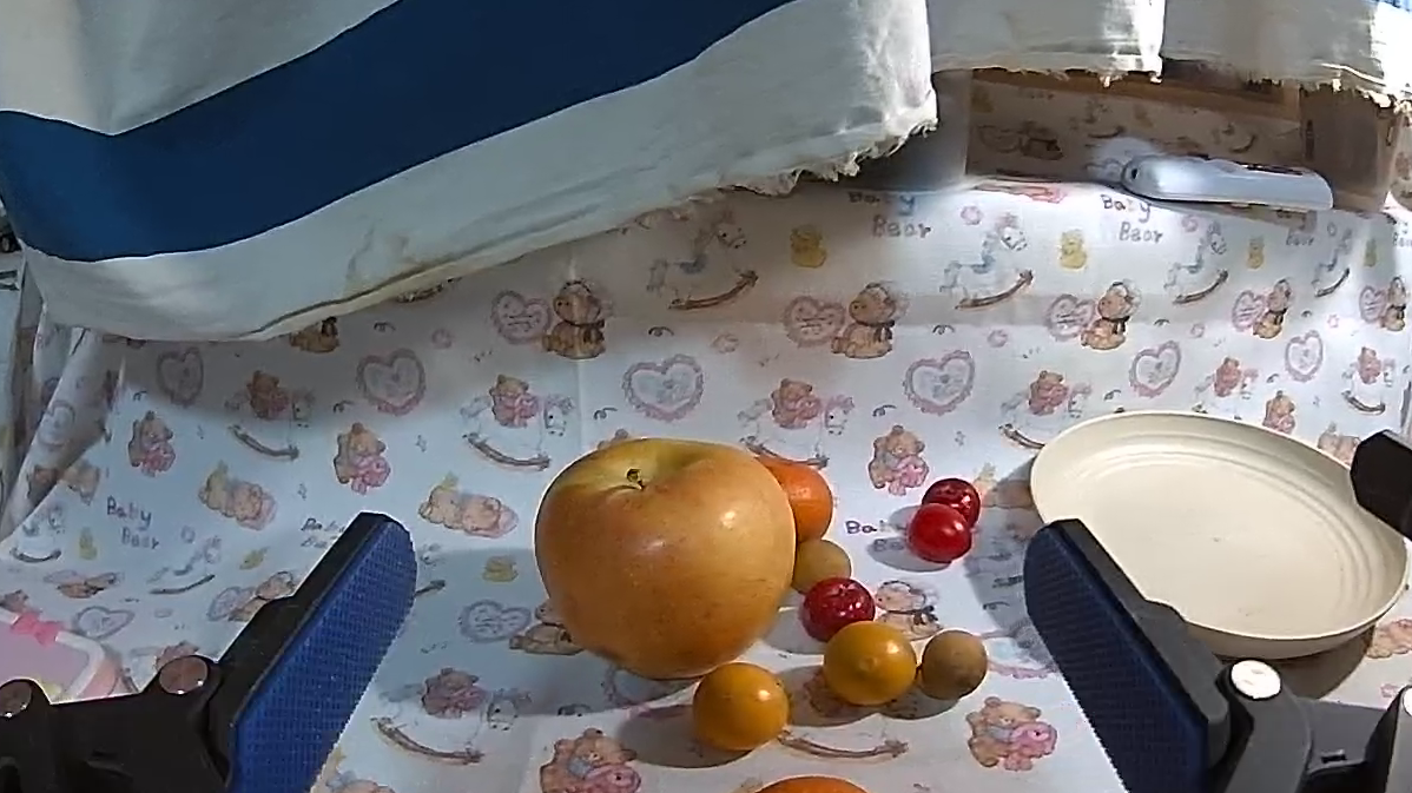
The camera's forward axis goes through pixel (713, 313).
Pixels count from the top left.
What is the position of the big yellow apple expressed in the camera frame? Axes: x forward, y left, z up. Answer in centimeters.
(19.4, 1.5, -6.5)
